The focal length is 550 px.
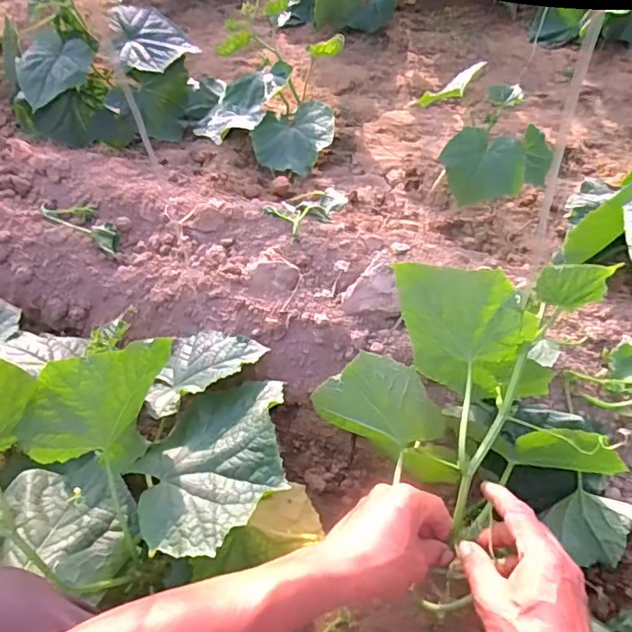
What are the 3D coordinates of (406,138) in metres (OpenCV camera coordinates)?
(0.195, -0.384, 1.184)

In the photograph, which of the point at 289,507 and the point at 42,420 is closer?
the point at 42,420

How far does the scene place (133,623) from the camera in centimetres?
31.6

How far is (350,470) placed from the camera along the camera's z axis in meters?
0.763

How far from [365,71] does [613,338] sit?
0.936 meters

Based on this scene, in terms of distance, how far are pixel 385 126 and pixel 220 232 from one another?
1.741ft

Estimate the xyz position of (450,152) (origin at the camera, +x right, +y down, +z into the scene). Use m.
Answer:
(0.222, -0.271, 0.903)

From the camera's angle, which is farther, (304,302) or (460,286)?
(304,302)

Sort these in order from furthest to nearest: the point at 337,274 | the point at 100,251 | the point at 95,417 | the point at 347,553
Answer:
the point at 100,251
the point at 337,274
the point at 95,417
the point at 347,553

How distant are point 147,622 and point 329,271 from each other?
57.4 centimetres

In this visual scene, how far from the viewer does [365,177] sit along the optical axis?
1.107m

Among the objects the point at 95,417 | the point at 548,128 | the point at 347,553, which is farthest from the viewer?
the point at 548,128

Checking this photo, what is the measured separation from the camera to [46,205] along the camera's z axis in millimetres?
949

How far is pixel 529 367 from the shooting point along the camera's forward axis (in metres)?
0.626

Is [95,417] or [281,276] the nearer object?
[95,417]

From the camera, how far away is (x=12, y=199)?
0.973 meters

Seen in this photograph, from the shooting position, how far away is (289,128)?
3.723 feet

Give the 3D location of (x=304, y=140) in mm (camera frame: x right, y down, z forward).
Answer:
(-24, -358, 1119)

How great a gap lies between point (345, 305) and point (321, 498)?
272 millimetres

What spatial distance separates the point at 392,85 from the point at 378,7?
29.5 centimetres

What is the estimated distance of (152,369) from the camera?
647 millimetres

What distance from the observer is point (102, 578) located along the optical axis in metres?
0.596

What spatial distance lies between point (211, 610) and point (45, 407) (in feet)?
1.122
